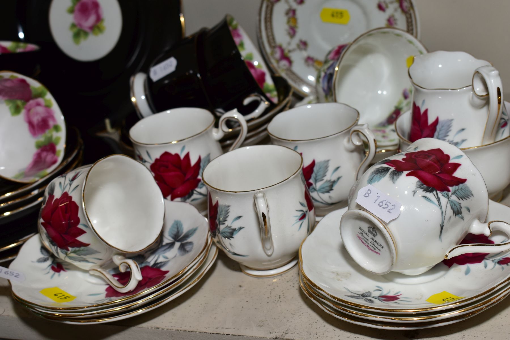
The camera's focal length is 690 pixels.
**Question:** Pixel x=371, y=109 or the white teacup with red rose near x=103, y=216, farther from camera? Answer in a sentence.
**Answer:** In this photo, of pixel x=371, y=109 and the white teacup with red rose near x=103, y=216, the more distant one is pixel x=371, y=109.

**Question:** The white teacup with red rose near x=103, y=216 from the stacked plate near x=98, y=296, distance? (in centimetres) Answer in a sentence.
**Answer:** A straight line from the white teacup with red rose near x=103, y=216 to the stacked plate near x=98, y=296 would be 6.8 cm long.

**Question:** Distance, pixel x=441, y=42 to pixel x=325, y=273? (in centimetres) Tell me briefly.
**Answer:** From pixel x=441, y=42 to pixel x=325, y=273 it is 26.7 cm.

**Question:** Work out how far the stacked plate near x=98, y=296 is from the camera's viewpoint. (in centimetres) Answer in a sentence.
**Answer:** The stacked plate near x=98, y=296 is at a depth of 43.0 cm.

